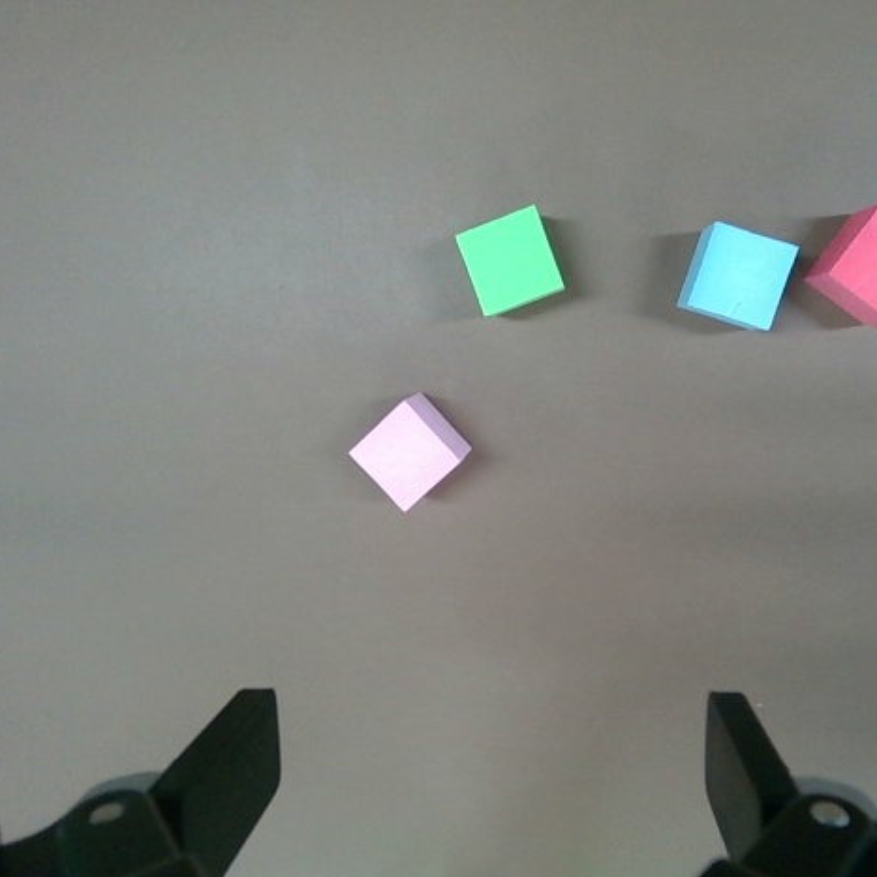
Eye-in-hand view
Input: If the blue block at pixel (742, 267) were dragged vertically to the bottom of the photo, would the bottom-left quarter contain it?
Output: no
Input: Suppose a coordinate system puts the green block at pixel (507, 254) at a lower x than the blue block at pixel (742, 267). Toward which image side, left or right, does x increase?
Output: right
